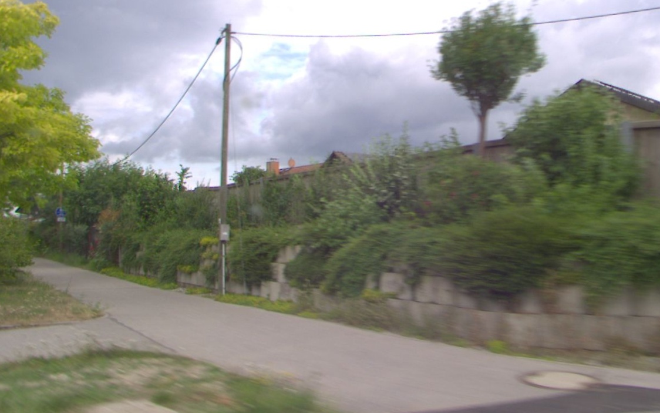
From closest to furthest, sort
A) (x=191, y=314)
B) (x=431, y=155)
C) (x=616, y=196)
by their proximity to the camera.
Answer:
(x=616, y=196)
(x=191, y=314)
(x=431, y=155)

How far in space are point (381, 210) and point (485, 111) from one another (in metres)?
2.78

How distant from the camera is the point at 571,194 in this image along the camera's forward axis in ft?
26.1

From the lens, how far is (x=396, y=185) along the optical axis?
40.9 feet

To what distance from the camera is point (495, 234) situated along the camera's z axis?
294 inches

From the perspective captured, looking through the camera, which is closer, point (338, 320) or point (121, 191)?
point (338, 320)

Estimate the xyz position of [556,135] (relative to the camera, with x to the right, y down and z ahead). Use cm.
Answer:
(370, -112, 910)

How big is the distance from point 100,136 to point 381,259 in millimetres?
8068

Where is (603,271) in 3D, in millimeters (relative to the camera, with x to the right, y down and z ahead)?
(3318, 750, 6679)

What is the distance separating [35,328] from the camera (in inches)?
347

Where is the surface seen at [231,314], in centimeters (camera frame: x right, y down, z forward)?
(-172, 183, 1037)

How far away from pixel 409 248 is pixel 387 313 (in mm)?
1028

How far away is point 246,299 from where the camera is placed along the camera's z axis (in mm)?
12918

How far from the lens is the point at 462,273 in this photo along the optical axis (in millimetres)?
7873

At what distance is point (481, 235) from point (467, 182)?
1.79 m

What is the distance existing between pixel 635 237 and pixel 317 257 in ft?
21.0

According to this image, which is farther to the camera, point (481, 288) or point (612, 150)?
point (612, 150)

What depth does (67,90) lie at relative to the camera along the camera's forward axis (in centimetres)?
1462

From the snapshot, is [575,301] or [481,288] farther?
[481,288]

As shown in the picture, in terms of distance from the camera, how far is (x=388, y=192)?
12057 millimetres

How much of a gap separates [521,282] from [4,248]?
13.2m

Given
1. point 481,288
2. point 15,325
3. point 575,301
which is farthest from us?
point 15,325

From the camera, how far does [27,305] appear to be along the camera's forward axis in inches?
420
